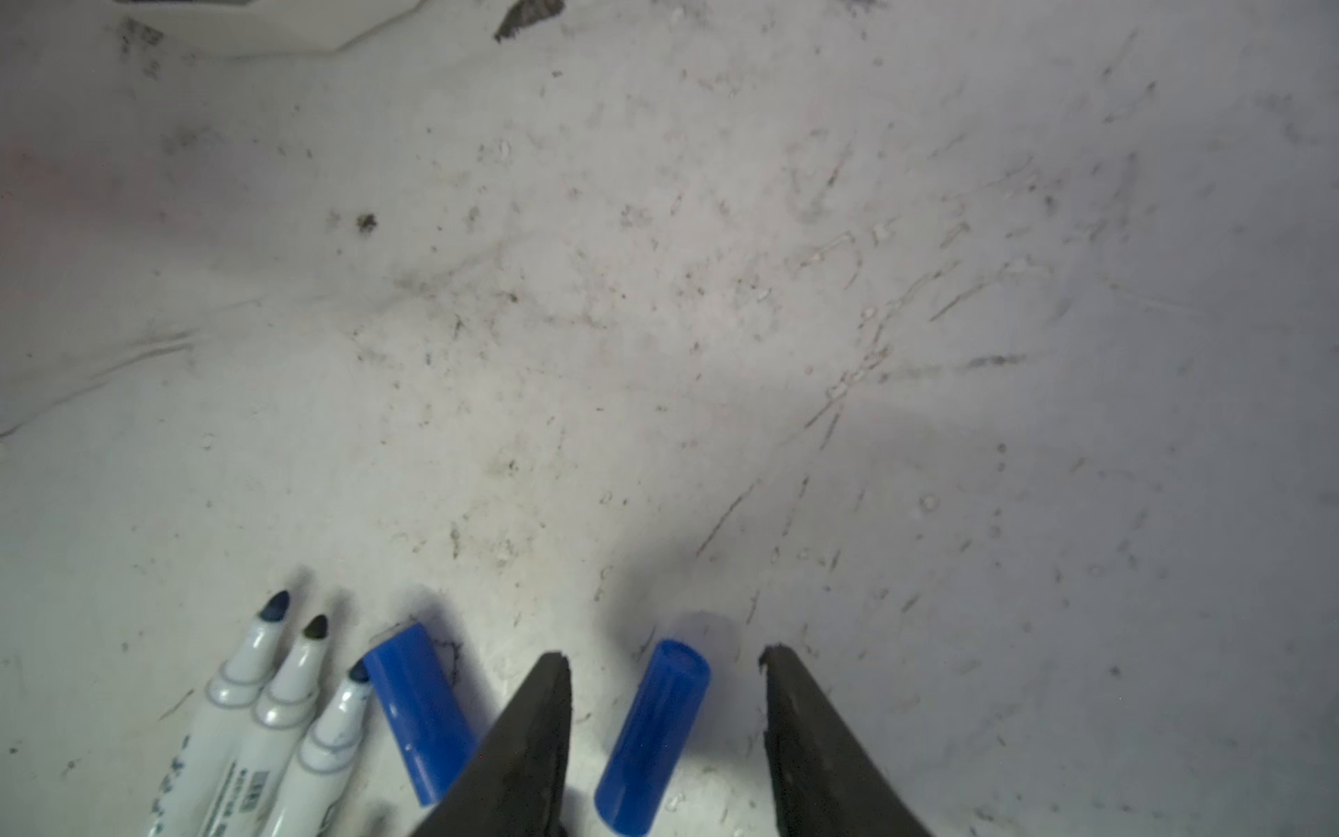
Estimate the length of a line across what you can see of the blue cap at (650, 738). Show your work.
Physical size ≈ 1.3 cm
Edges: (622, 727), (682, 751)
Apparent size = √((682 − 622)² + (751 − 727)²) = 65 px
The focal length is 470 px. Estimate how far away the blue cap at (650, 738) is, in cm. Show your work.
Depth = focal length × physical size ÷ apparent size = 470 × 1.3 ÷ 65 = 9.4 cm
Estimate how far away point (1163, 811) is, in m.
0.094
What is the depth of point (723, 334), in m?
0.111
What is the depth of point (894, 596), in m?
0.103
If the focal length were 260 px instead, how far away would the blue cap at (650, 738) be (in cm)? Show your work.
Depth = focal length × physical size ÷ apparent size = 260 × 1.3 ÷ 65 = 5.2 cm
